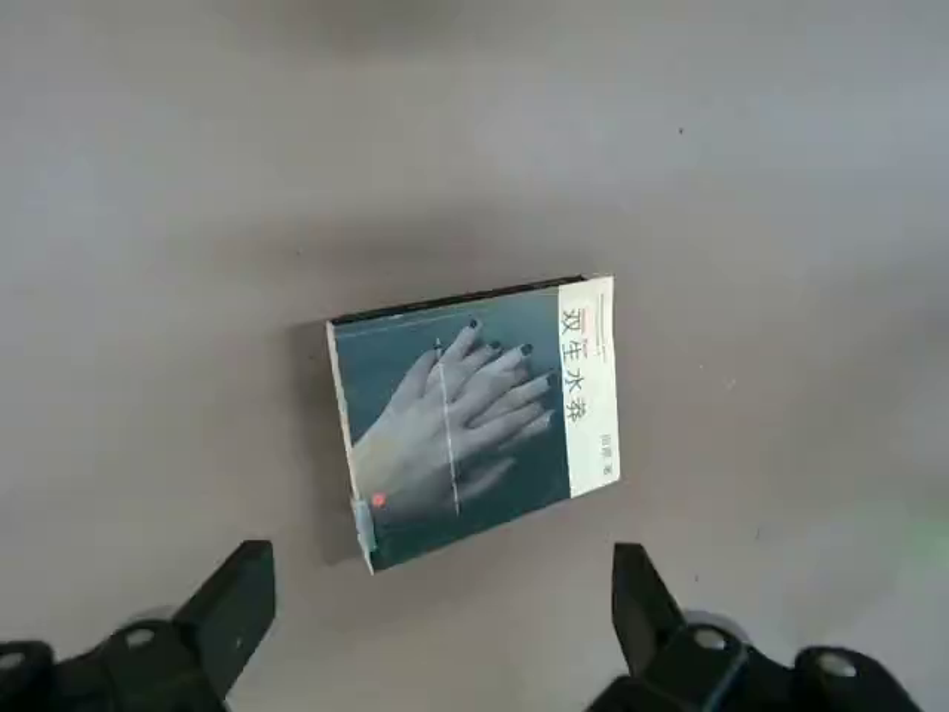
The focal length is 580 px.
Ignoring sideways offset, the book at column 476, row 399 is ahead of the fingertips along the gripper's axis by 0.233 metres.
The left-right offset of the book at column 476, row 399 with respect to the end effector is 0.004 metres right.
